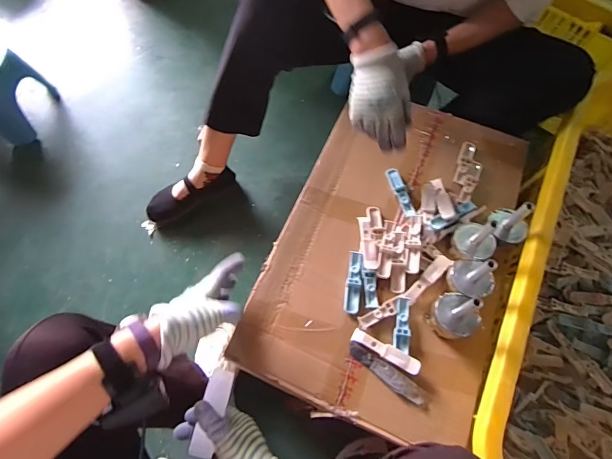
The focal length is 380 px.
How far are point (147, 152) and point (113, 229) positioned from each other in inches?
9.29

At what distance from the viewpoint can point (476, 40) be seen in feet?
2.461

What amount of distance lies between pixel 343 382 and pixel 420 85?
35.02 inches

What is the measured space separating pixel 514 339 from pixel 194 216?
2.352ft

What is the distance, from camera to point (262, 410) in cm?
86.8

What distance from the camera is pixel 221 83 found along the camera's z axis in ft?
2.598

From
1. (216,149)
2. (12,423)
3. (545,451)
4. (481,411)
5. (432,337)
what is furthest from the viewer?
(216,149)

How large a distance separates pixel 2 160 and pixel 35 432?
0.912 meters

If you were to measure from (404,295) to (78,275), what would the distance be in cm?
78.2

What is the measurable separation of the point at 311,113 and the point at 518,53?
57.1cm

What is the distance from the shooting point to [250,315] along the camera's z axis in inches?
22.83

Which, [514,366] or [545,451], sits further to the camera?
[545,451]

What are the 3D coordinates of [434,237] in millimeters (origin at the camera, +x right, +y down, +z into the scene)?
(205, 10, 628)

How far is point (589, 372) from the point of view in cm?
73.5

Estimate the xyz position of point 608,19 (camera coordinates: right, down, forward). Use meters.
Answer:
(0.649, -0.456, 0.839)

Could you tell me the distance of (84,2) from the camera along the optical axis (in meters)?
1.217

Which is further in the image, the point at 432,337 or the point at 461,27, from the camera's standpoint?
the point at 461,27

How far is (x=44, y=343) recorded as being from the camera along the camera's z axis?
46.6cm

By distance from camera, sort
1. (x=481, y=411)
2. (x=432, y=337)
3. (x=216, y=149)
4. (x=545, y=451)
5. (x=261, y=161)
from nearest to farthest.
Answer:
(x=481, y=411), (x=432, y=337), (x=545, y=451), (x=216, y=149), (x=261, y=161)

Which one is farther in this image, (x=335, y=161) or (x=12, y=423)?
(x=335, y=161)

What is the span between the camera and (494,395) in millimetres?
513

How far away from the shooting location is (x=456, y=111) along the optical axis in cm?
81.5

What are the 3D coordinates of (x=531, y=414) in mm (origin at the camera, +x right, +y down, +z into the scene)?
(409, 336, 746)
